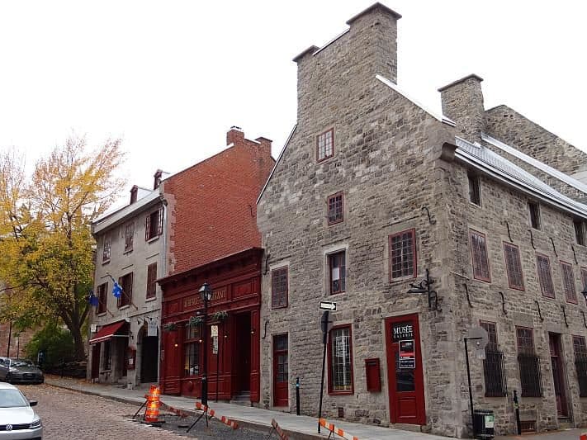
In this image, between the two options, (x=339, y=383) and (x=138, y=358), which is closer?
(x=339, y=383)

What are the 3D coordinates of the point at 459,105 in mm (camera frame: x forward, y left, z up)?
(27725, -7495, 5185)

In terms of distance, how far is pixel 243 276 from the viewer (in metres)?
22.4

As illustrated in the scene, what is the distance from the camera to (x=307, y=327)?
19.2 meters

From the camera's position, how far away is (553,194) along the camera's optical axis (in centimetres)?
2123

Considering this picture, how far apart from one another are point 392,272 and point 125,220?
1807 cm

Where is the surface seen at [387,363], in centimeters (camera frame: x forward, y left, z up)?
(1636, -251, -384)

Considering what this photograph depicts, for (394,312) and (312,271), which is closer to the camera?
(394,312)

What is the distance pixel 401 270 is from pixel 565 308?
6.89 m

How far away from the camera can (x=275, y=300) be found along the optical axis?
68.0 ft

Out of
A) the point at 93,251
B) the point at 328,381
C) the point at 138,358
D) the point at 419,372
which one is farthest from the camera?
the point at 93,251

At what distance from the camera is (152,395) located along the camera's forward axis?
16.4 m

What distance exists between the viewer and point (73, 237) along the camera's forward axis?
32.8 meters

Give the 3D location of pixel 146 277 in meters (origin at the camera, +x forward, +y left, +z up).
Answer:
(28.22, 6.82, -2.68)

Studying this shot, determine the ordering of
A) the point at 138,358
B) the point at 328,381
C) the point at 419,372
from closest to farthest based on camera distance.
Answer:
the point at 419,372 → the point at 328,381 → the point at 138,358

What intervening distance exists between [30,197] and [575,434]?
28.0m

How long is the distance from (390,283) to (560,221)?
806 cm

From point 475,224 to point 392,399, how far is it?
5.24 metres

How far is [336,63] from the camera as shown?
66.6 feet

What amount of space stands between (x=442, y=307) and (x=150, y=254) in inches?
649

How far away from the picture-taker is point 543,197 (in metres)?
19.8

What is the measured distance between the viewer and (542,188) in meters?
21.8
